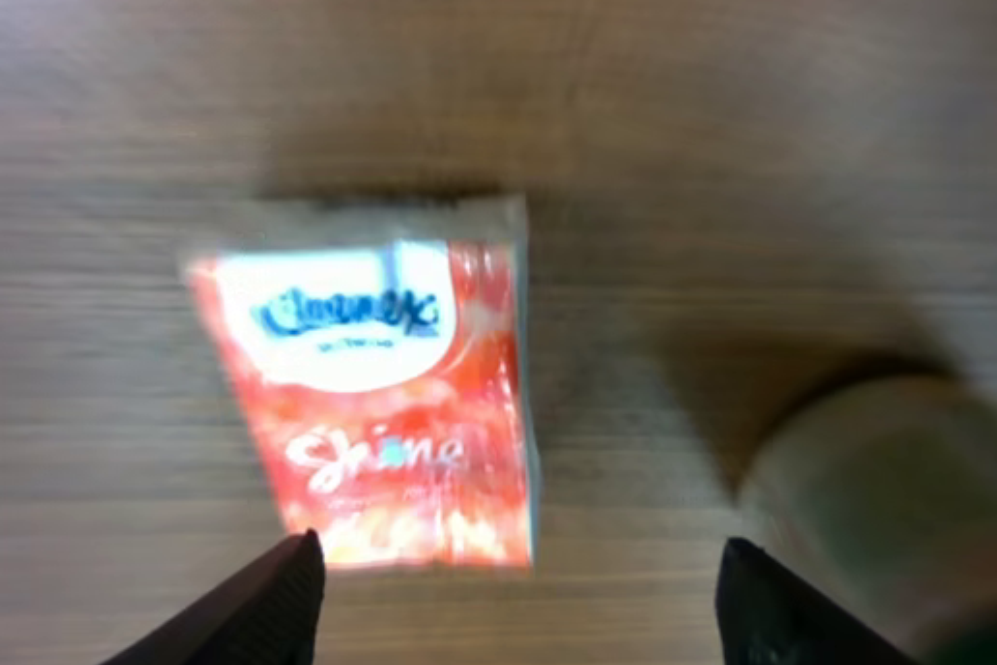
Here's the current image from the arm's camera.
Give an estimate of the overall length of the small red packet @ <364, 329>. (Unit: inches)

2.9

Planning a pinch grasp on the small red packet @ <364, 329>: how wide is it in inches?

2.0

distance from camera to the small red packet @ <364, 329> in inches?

4.0

